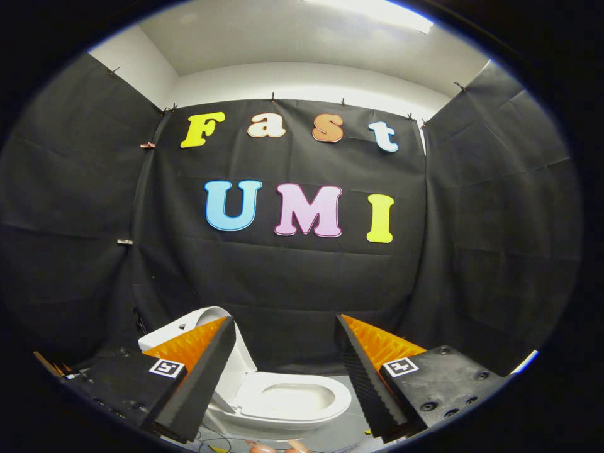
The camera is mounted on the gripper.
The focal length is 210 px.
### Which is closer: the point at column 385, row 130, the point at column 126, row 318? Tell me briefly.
Should be the point at column 126, row 318.

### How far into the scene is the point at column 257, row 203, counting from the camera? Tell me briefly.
Maybe 0.993 metres.

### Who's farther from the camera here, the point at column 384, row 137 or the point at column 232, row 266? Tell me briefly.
I'd go with the point at column 384, row 137.

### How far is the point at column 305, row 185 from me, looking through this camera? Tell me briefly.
I'd estimate 1.033 metres.

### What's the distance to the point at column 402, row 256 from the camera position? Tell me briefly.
The camera is 0.984 metres from the point at column 402, row 256.

